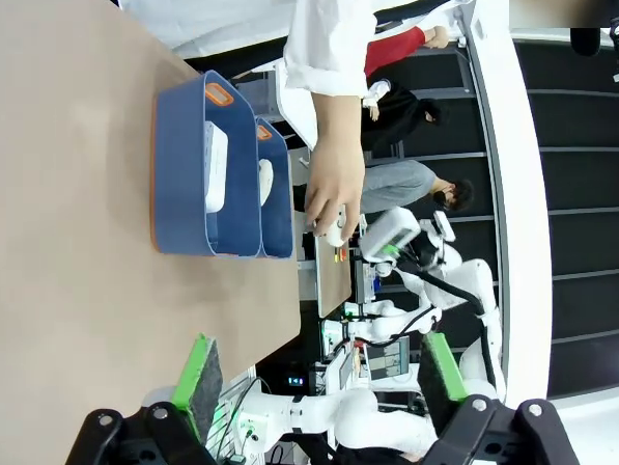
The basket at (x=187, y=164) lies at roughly 48 centimeters from the camera.
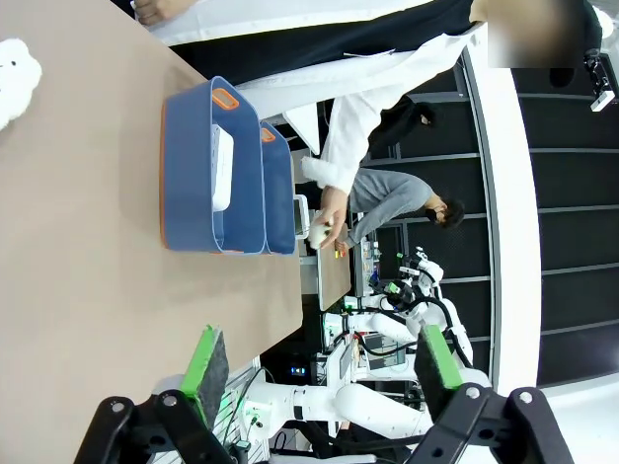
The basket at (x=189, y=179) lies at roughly 48 centimeters from the camera.
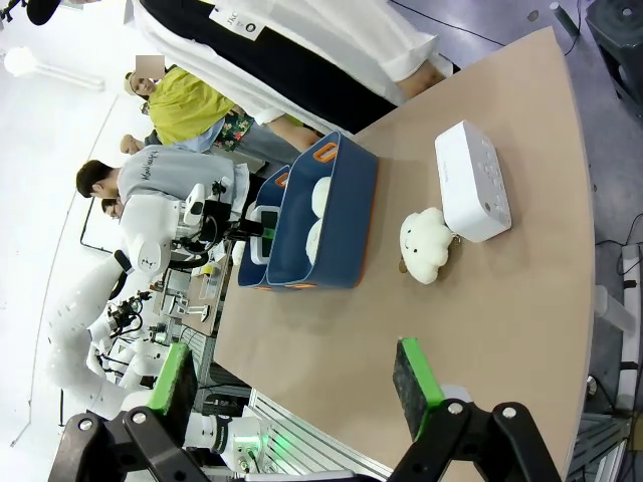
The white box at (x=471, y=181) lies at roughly 36 centimeters from the camera.
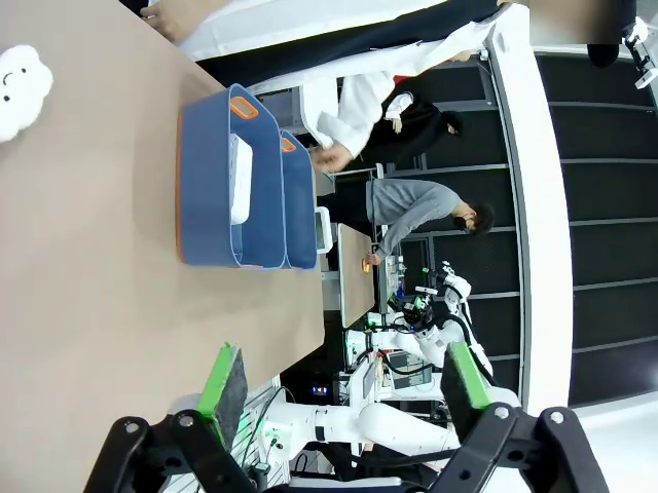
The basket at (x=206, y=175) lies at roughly 48 centimeters from the camera.
